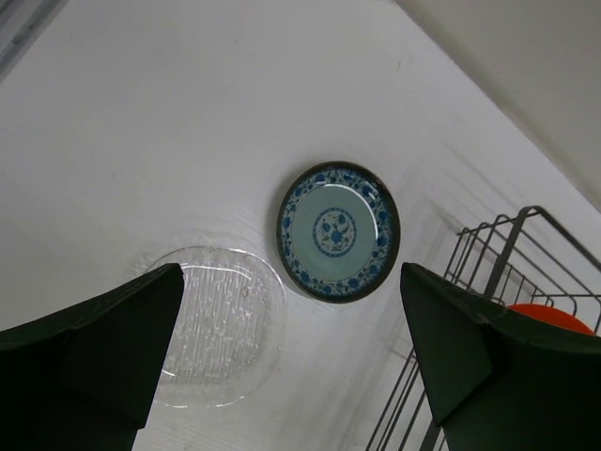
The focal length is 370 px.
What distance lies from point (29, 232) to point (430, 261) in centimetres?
41.4

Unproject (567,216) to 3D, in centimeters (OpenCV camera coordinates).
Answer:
(42.0, -2.3, 57.7)

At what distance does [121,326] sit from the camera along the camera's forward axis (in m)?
0.100

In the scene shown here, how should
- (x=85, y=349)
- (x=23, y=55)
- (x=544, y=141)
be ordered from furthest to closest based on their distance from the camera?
(x=544, y=141) → (x=23, y=55) → (x=85, y=349)

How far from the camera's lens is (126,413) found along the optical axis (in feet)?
0.335

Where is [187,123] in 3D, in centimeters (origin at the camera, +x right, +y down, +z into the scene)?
(-10.7, -9.9, 33.9)

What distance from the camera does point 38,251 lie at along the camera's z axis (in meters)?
0.291

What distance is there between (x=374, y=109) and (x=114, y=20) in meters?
0.273

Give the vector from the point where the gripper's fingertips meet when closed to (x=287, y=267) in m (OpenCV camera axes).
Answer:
(-0.009, 0.020, 0.216)

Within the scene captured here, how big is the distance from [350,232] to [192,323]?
7.46 inches

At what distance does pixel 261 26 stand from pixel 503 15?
0.270m

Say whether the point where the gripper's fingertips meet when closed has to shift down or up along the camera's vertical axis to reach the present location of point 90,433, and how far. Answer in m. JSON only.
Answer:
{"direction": "down", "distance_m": 0.032}

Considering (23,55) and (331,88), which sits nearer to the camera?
(23,55)

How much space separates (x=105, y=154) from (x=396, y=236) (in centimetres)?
30.5

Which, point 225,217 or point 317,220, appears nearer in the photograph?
point 225,217

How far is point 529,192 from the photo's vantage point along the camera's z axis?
0.538 metres

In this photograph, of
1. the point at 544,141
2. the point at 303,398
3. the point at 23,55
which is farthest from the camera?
the point at 544,141

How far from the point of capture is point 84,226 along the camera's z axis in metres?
0.304

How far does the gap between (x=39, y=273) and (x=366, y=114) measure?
354mm

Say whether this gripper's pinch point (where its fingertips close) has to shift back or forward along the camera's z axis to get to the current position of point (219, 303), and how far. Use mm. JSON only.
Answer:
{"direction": "forward", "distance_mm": 200}

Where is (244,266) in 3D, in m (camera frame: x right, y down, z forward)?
(-0.057, 0.035, 0.360)

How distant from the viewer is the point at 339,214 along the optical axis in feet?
1.319

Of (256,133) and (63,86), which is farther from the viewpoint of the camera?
(256,133)

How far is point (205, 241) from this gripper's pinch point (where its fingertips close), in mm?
214

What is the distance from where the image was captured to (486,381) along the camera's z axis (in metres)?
0.078

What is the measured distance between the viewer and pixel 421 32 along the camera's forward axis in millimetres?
455

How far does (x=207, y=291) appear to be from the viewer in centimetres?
34.5
